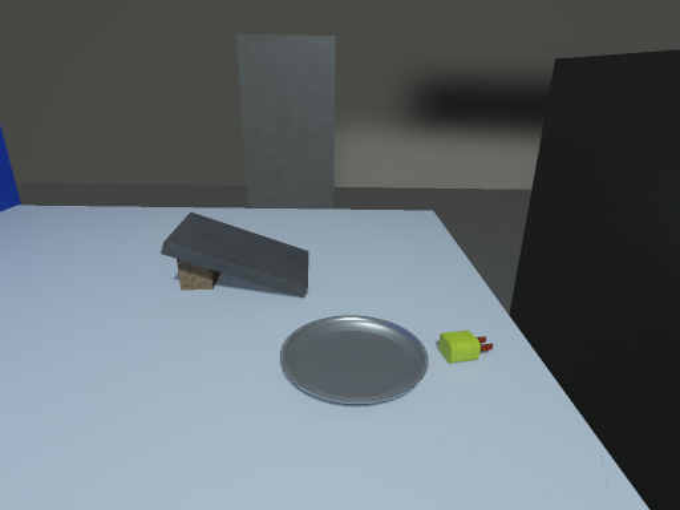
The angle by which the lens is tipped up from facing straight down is 68°.
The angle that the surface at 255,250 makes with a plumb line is 70°.
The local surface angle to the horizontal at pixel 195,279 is 90°.
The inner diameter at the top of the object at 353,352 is 13.3 cm.
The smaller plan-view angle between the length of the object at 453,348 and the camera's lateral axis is 12°.
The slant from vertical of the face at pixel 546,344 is 0°.
